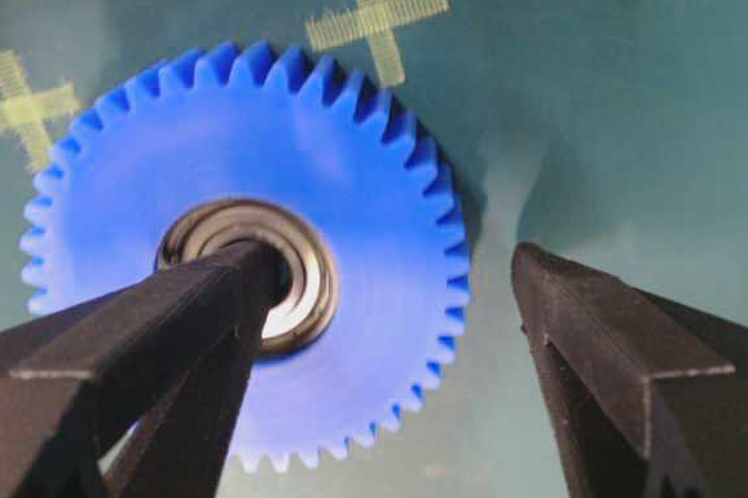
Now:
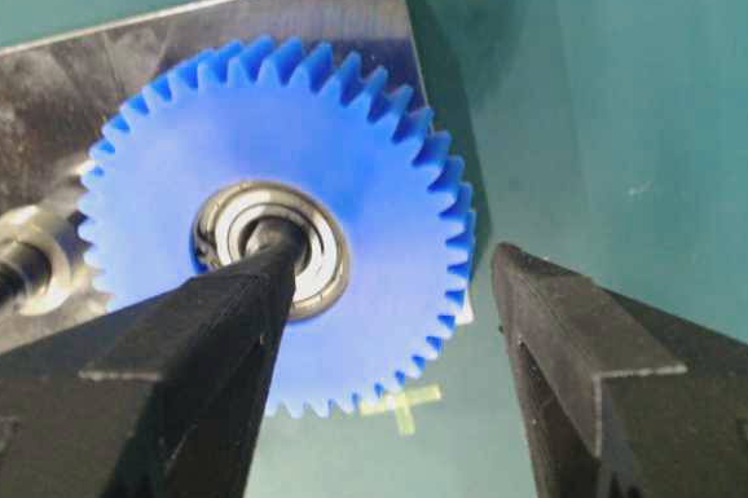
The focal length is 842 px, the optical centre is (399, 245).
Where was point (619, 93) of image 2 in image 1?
out of view
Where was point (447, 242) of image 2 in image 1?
moved
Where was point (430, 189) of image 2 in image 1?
moved
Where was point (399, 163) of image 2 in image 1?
moved
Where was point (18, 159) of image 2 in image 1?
out of view
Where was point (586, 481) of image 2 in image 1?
on the gripper
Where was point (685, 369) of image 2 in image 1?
on the gripper
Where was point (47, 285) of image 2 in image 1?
out of view
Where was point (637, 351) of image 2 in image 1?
on the gripper
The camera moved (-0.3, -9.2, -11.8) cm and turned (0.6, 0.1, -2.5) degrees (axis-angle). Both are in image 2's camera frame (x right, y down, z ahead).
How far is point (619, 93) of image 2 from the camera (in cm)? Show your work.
In image 1: out of view, so can't triangulate
Estimated depth ≈ 23.8 cm
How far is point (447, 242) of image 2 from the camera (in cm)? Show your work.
In image 1: it moved, so can't triangulate
Estimated depth ≈ 17.7 cm
